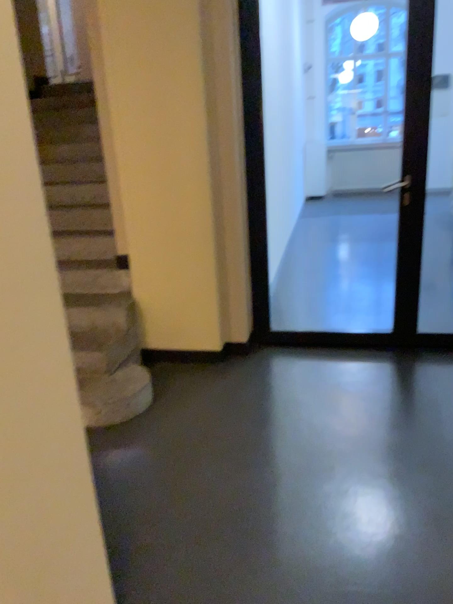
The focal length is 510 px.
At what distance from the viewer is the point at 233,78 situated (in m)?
2.81

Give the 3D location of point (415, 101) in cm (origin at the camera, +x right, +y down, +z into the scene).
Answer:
(107, -109, 284)

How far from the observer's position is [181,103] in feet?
9.14

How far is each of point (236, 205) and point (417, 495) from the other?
186cm

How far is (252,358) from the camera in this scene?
131 inches

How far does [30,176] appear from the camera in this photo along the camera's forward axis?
95 centimetres

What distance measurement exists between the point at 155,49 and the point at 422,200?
5.78ft

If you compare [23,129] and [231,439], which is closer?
[23,129]

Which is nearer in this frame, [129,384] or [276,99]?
[129,384]

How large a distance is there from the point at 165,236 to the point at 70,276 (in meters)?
0.78

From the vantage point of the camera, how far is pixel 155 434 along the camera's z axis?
8.37 ft

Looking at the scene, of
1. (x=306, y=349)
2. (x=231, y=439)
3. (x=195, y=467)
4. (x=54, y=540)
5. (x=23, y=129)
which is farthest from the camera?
(x=306, y=349)

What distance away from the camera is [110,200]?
10.3 ft

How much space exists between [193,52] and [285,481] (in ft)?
7.25

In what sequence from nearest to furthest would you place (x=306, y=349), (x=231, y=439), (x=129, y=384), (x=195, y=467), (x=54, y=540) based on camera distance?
(x=54, y=540)
(x=195, y=467)
(x=231, y=439)
(x=129, y=384)
(x=306, y=349)

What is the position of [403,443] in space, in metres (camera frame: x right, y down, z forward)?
(0.83, 0.69, 2.37)

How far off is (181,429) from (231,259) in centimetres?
113

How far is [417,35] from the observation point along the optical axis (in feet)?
9.05

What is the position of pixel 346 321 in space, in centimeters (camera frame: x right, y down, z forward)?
(86, 18, 359)

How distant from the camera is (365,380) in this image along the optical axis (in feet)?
9.75

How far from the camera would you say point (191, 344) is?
3.28 m

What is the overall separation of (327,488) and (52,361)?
1482mm
